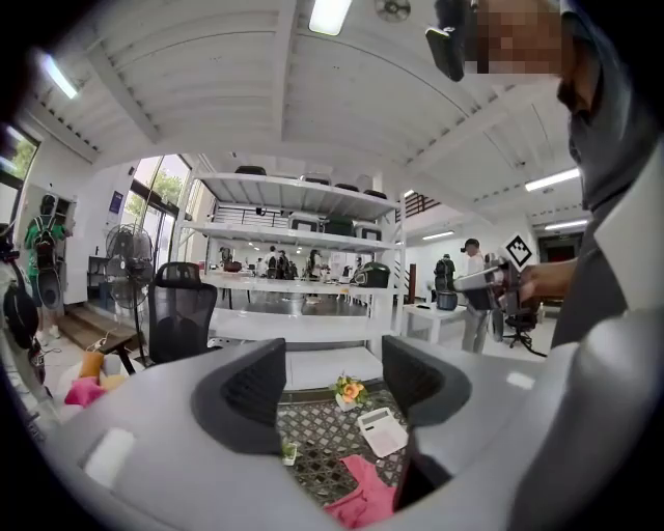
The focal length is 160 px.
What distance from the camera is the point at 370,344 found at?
180.3 centimetres

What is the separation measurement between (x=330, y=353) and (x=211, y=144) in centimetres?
304.9

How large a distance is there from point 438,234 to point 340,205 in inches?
177.30

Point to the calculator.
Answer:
(383,431)

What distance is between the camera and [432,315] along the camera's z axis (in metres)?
1.520

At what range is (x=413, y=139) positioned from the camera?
155.9cm

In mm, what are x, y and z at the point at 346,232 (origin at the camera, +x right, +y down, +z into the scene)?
(105, -281, 1429)

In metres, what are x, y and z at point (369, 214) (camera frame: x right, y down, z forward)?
(0.397, -0.553, 1.695)

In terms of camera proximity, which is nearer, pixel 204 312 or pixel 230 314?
pixel 204 312

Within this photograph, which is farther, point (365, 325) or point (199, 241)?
point (199, 241)

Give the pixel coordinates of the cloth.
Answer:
[364,499]

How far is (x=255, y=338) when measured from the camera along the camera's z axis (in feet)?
3.381

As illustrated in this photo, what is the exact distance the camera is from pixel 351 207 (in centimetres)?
156.0

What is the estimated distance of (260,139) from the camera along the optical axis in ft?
5.115

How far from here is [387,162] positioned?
2016mm

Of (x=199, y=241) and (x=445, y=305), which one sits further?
(x=199, y=241)

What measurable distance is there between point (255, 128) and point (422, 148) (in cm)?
220.9

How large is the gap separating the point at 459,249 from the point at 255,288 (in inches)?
209.68

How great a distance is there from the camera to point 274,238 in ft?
4.658
